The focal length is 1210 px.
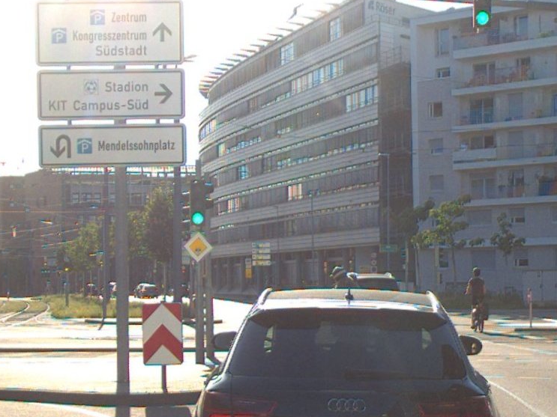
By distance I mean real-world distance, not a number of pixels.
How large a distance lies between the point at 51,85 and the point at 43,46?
510mm

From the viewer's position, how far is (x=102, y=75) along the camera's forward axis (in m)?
16.8

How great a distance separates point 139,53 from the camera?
1676cm

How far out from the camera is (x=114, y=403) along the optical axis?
49.1 feet

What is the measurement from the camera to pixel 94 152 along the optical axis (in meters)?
16.7

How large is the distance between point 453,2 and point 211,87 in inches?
165

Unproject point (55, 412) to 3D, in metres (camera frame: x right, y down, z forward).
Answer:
(-2.56, 2.24, 14.09)

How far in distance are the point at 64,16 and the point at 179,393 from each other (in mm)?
5174

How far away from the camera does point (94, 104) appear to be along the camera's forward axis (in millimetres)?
16759

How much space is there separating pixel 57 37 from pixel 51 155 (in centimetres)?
153

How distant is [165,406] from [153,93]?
4216 mm

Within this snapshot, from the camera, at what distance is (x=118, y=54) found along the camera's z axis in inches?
660

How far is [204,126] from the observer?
16693 millimetres

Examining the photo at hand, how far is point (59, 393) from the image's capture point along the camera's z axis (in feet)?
52.1

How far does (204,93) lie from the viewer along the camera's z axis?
16.7 metres

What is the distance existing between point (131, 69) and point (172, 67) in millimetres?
557

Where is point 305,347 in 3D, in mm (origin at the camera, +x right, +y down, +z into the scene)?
(141, 698, 6356)

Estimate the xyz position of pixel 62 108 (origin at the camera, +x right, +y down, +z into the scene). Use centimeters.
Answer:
(-291, -128, 1680)
